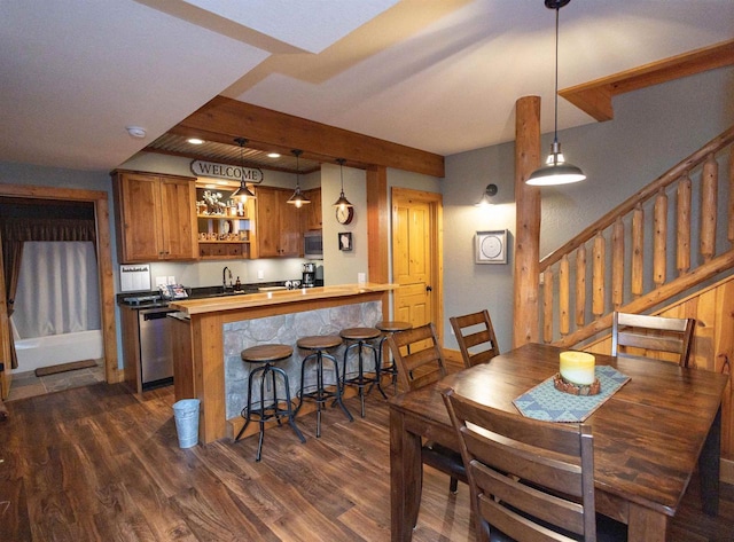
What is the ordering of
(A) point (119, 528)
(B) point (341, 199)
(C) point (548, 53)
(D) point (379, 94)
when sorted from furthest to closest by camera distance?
(B) point (341, 199) → (D) point (379, 94) → (C) point (548, 53) → (A) point (119, 528)

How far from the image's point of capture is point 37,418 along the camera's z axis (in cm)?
351

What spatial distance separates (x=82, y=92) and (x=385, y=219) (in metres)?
2.96

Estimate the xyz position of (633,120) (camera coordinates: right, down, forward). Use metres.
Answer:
(2.42, -1.36, 3.51)

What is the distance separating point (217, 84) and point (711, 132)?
3.75 meters

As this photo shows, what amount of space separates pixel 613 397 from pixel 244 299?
8.45 feet

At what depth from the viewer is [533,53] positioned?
7.98 feet

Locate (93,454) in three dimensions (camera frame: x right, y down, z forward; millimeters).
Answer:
(-2017, 1353, 2854)

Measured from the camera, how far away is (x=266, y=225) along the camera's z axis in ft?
18.9

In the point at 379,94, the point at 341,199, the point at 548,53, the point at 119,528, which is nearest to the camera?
the point at 119,528

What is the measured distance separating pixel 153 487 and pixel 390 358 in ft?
8.80

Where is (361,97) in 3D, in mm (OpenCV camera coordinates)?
(-41, -1365, 3051)

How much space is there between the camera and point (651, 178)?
3.44m

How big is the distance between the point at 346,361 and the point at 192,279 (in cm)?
258

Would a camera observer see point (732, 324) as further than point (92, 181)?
No

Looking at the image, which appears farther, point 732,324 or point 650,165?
point 650,165

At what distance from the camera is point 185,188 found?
4.79 metres

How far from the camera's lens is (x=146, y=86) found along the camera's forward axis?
2.14 meters

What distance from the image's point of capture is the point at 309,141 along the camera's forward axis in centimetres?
355

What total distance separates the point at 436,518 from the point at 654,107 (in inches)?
147

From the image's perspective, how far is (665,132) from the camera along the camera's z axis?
334 centimetres

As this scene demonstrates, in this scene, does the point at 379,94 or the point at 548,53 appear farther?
the point at 379,94

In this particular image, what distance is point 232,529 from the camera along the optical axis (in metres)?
2.03
